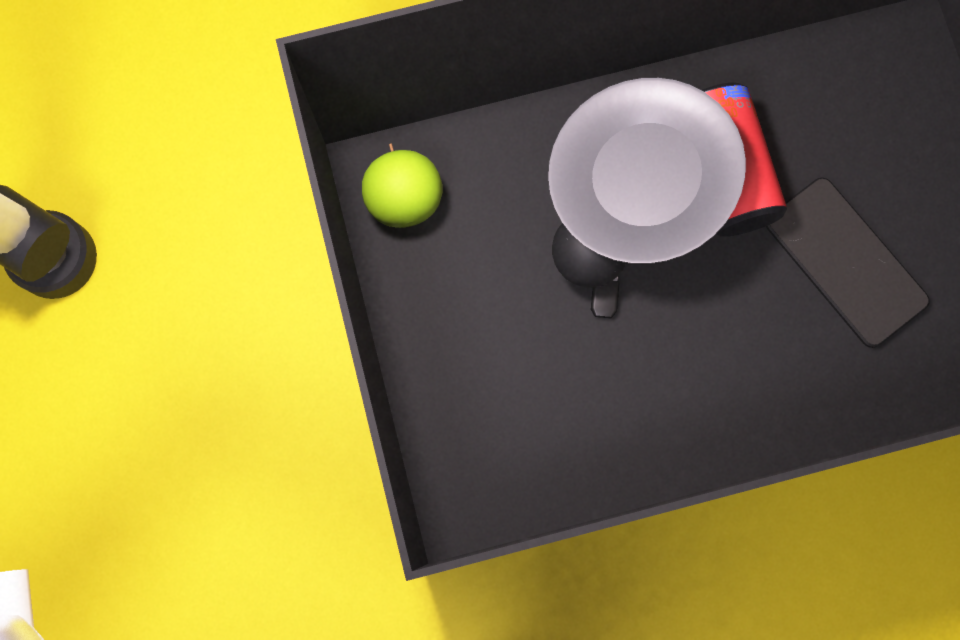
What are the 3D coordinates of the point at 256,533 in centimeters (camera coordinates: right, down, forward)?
(-19.3, 18.5, 98.0)

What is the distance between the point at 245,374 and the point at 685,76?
486 millimetres

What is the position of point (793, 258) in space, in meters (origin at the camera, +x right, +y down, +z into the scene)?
(0.280, -0.055, 1.014)

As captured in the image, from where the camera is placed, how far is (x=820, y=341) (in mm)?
1005

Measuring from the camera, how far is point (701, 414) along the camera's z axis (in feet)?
3.26

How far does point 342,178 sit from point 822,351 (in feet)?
1.50

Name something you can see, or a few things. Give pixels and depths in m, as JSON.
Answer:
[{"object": "plate", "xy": [647, 170], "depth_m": 0.961}]

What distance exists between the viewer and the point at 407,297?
1.01m

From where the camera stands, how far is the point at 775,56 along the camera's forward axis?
1056 mm

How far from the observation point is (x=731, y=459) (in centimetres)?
98.6

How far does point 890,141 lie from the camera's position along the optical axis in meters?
1.04

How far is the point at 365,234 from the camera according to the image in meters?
1.03

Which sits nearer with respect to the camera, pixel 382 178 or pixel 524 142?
pixel 382 178

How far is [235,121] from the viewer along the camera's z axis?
1.05m

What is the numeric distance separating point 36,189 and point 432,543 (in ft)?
1.59

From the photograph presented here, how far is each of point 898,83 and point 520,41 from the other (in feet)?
1.23

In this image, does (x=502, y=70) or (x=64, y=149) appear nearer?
(x=502, y=70)

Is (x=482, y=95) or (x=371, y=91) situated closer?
(x=371, y=91)
